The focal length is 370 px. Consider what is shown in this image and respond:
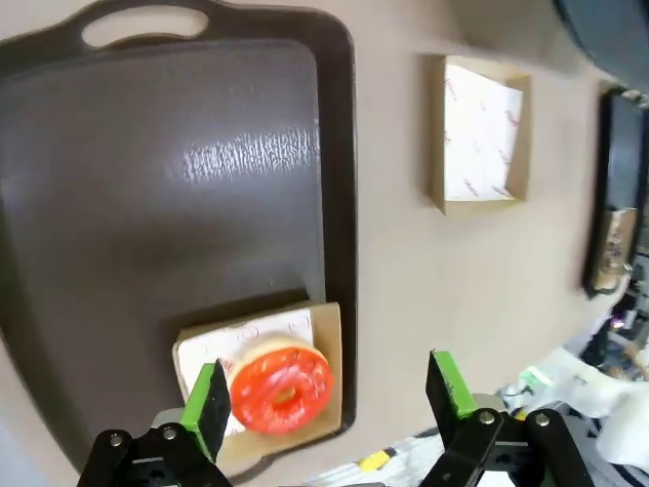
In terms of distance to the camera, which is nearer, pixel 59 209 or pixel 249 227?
pixel 59 209

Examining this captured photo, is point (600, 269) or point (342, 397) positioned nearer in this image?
point (342, 397)

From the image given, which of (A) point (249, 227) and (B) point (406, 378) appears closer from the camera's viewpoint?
(A) point (249, 227)

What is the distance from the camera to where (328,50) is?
248 millimetres

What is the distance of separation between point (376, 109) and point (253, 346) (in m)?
0.214

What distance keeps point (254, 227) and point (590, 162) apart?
1.707ft

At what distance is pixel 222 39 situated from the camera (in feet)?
0.735

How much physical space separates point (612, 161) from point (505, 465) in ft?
1.943

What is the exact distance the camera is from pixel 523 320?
19.25 inches

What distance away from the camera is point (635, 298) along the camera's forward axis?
1.686 metres

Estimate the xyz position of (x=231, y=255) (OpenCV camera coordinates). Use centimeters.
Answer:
(-7.0, 0.9, 27.2)

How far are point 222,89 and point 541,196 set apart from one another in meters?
0.403

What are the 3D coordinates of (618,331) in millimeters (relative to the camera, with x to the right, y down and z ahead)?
(2024, 596, 1929)

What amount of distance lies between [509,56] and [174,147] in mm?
352

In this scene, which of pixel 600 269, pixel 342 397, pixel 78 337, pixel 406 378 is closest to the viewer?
pixel 78 337

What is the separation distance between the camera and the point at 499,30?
326 mm

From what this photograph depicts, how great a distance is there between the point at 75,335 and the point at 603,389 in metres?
1.008

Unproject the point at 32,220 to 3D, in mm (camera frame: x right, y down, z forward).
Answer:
(-202, -16, 200)

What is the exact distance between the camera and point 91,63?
19.2cm

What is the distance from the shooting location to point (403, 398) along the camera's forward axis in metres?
0.416

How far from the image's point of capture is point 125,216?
0.758 feet

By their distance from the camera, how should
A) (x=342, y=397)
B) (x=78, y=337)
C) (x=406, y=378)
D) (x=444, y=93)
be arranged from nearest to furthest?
1. (x=78, y=337)
2. (x=444, y=93)
3. (x=342, y=397)
4. (x=406, y=378)

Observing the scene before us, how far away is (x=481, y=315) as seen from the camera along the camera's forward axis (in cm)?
43.3
